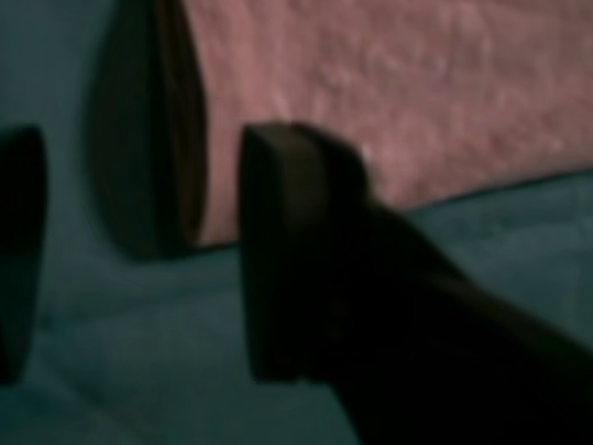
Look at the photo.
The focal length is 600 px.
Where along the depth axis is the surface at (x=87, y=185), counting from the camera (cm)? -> 15.4 centimetres
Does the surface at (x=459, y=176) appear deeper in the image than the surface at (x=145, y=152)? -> yes
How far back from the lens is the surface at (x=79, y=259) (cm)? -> 15.5 centimetres
